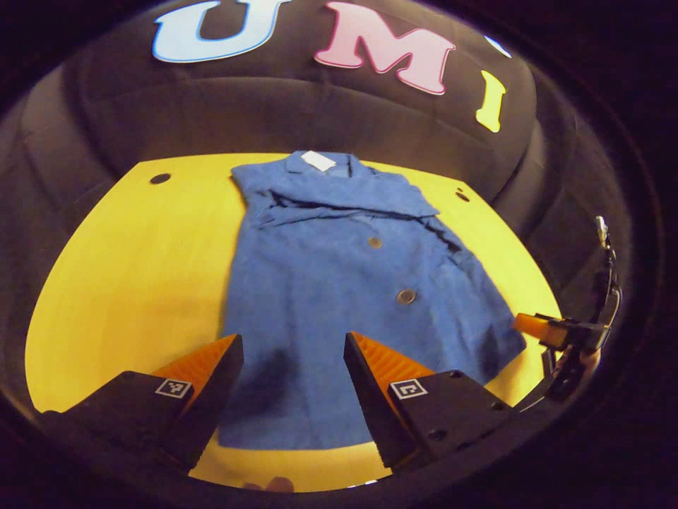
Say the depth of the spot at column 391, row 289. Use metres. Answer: 0.275 metres
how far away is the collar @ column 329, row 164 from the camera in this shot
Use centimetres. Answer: 53.0 centimetres
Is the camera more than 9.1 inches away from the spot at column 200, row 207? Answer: Yes
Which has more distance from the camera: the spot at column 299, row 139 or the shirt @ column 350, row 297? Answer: The spot at column 299, row 139
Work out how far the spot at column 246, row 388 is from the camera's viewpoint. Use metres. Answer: 0.156 metres
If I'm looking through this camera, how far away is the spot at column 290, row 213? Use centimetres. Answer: 33.9 centimetres
